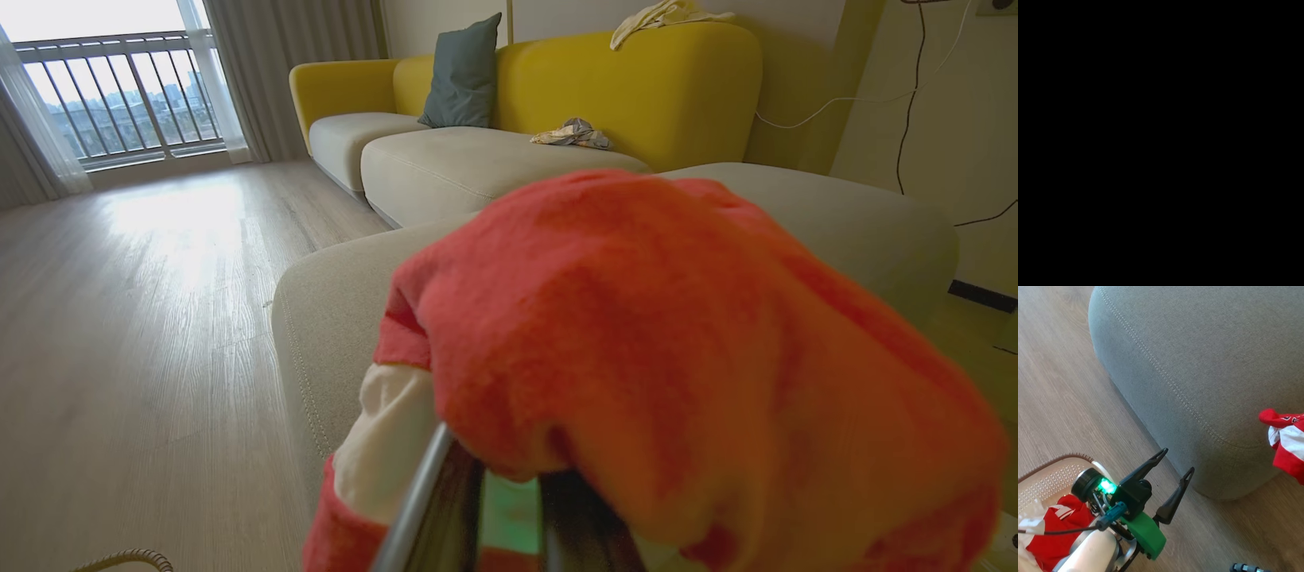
How far is the crumpled cloth at pixel (573, 133) from me, looking through this camera?

111.2 centimeters.

depth of the blue-grey pillow at pixel (465, 76)

158.3 centimeters.

Do you think point (306, 316) or point (220, 121) is closer to the camera?

Point (306, 316).

Point (359, 204) is how far from the camera?

190.3 centimeters.

Depth of point (892, 209) from the viewer?

59.0 centimeters.

Depth to point (371, 265), please.

50.8 centimeters.

How far into the scene is point (371, 67), counting from the camera?

242.4 centimeters.

I'm wondering how far the blue-grey pillow at pixel (465, 76) is from the crumpled cloth at pixel (573, 133).

72.3 centimeters.

